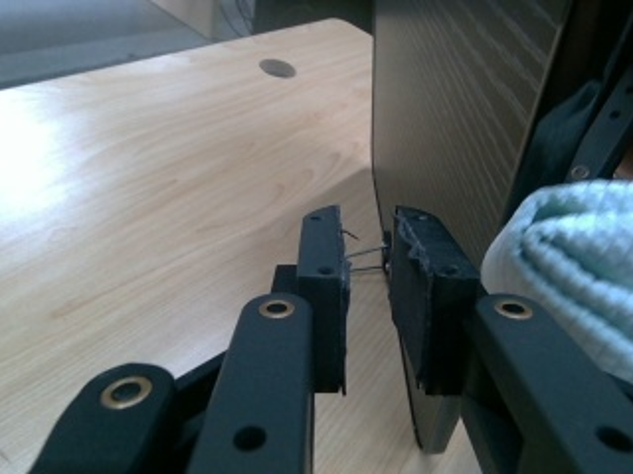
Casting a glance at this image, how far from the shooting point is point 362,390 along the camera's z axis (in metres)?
0.286

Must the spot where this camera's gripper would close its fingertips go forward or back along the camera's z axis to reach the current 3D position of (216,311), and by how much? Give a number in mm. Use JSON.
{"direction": "forward", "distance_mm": 188}

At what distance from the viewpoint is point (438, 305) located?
0.259 ft

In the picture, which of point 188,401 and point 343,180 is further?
point 343,180

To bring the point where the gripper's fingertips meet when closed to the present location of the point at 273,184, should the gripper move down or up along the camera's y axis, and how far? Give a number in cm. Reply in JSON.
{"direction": "up", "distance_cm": 5.1}

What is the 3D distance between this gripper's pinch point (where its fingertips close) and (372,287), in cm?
24.3

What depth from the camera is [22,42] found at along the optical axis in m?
1.630

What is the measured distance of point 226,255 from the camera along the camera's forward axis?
1.098ft

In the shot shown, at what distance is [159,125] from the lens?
42.4 cm

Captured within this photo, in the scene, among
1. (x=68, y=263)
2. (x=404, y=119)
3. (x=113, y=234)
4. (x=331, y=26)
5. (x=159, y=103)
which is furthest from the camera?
(x=331, y=26)

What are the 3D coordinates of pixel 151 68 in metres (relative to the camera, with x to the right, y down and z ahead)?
(-0.189, -0.194, 0.494)

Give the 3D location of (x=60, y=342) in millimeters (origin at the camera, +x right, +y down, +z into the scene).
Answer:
(-154, 64, 260)

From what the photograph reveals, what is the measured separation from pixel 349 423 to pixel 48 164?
1.018ft

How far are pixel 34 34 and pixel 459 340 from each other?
6.979 ft

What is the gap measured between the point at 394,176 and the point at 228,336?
16.5 centimetres

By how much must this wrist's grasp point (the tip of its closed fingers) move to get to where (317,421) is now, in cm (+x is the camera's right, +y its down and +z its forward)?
(-1.1, 11.2, 15.3)

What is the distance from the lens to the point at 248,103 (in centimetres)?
49.2

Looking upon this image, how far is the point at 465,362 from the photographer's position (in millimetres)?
79

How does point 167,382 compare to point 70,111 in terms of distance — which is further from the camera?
point 70,111

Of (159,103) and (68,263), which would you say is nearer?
(68,263)

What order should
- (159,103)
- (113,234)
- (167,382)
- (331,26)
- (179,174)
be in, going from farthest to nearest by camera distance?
(331,26) > (159,103) > (179,174) > (113,234) > (167,382)

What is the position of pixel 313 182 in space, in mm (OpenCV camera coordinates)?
(-3, -53, 422)

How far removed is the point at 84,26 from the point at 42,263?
6.369ft

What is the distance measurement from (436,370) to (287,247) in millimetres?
278

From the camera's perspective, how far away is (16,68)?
1.521 m

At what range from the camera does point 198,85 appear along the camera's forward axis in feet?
1.616

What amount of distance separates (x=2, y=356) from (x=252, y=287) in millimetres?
154
